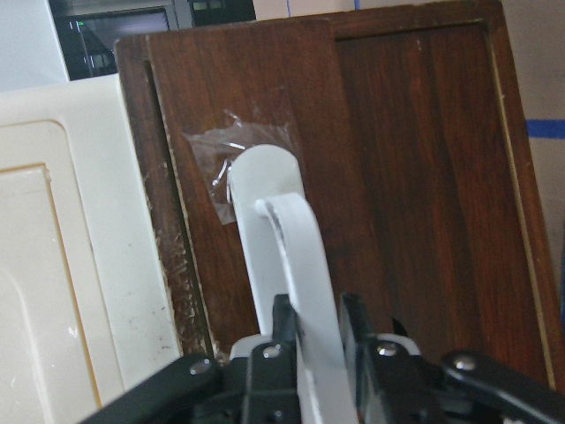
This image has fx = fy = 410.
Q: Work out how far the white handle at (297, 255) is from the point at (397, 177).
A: 10.3 centimetres
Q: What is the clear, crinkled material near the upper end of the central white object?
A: Transparent adhesive tape or plastic film
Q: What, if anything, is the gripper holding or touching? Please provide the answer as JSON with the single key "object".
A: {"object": "white handle"}
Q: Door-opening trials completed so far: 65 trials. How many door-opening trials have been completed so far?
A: 65 trials
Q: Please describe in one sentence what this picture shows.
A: A black robotic gripper is positioned around a white handle on a dark brown wooden panel, with a cream-coloured panel to the left.
